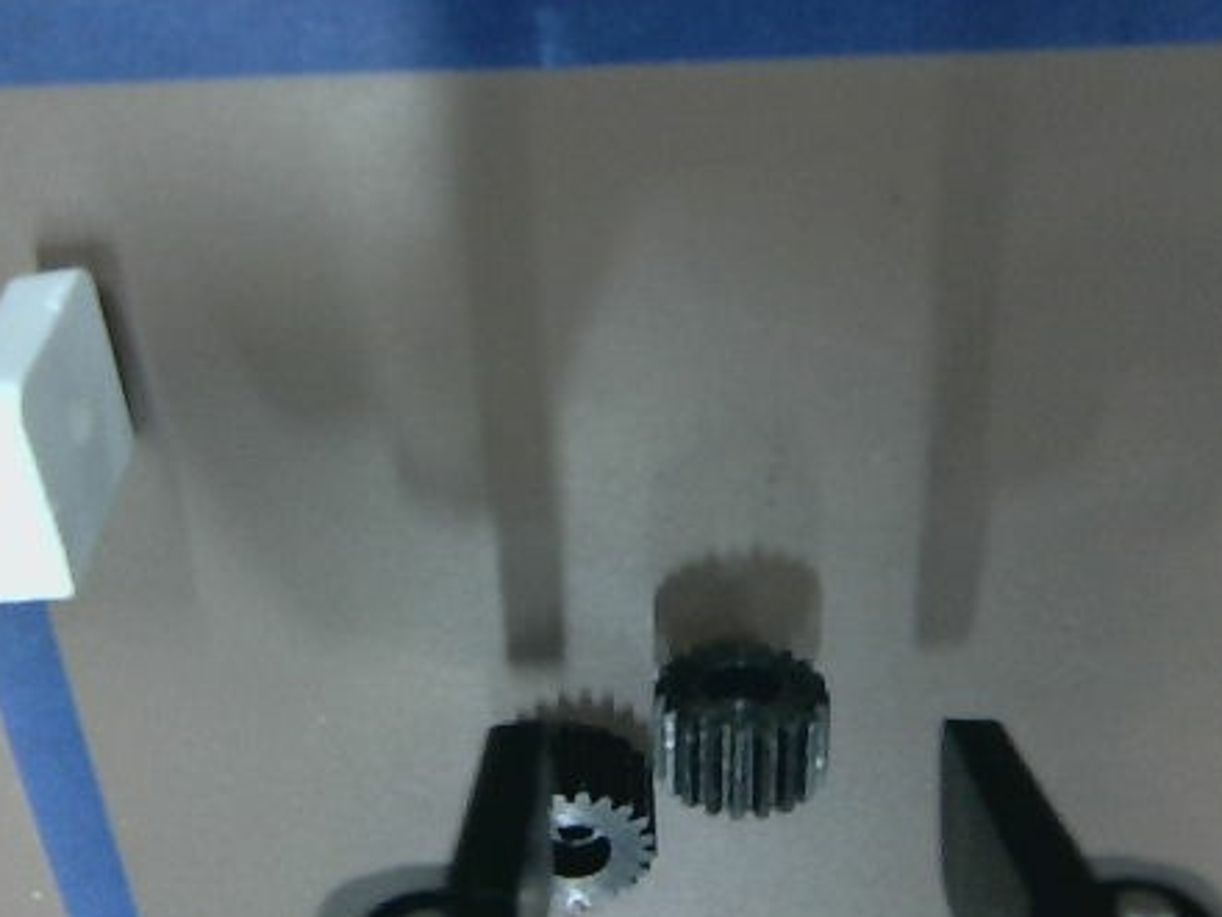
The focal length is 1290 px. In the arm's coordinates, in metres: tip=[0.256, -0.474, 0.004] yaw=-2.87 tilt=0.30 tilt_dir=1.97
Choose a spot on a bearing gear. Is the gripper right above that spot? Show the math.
Bearing gear: pixel (742, 732)
Where the gripper would land: (743, 795)
Offset right in the picture ≈ -0.001 m
Offset up in the picture ≈ 0.012 m
Picture right, in the arm's axes = (cos(yaw), sin(yaw)) = (cos(-2.87), sin(-2.87)) = (-0.963, -0.268)
Picture up, in the arm's axes = (-sin(yaw), cos(yaw)) = (0.268, -0.963)
Move = offset right · picture right + offset up · picture up = -0.001 · (-0.963, -0.268) + 0.012 · (0.268, -0.963) = (0.004, -0.011) m
New position = tip + move = (0.256, -0.474) + (0.004, -0.011) = (0.260, -0.485) m
Length of the move = √(0.004² + (-0.011)²) = 0.012 m
Lined up (within 0.02 m)? 0.012 < 0.02, so yes
